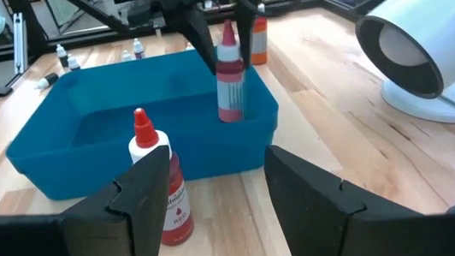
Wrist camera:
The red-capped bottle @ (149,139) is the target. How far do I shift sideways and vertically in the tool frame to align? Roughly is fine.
left by 3 centimeters, down by 2 centimeters

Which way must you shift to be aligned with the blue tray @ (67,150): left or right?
left

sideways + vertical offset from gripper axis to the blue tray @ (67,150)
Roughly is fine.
left by 12 centimeters, down by 7 centimeters

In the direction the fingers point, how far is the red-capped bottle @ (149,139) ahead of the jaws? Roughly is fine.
6 centimeters

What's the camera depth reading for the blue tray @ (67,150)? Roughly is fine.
25 centimeters

